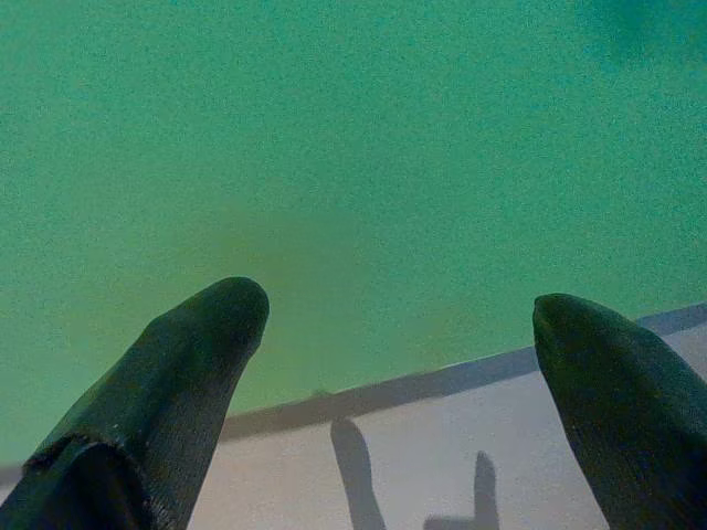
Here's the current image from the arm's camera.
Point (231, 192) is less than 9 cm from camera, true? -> no
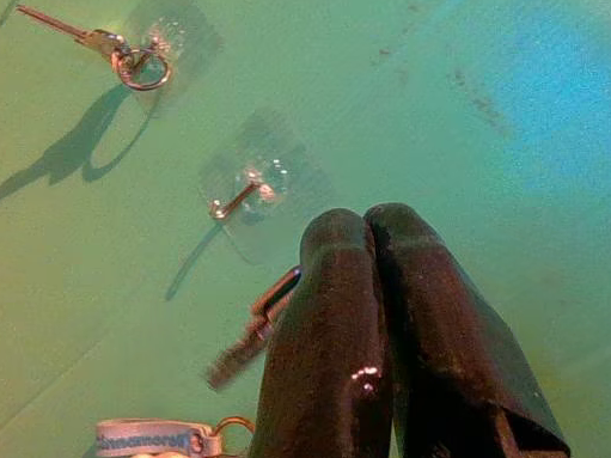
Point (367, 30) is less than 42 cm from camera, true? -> yes
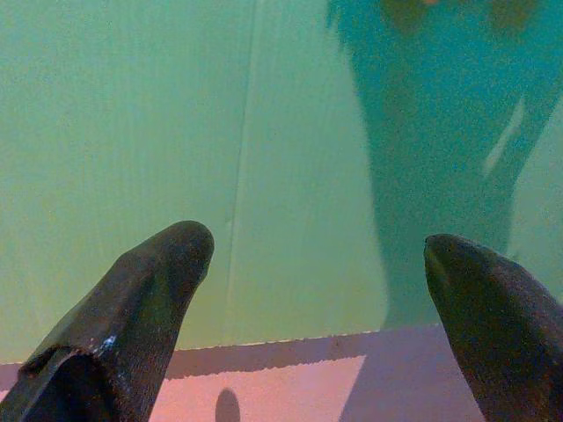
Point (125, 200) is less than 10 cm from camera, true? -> no
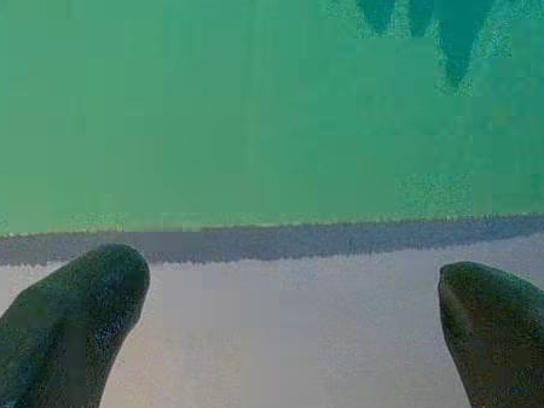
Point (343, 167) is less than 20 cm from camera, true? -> no
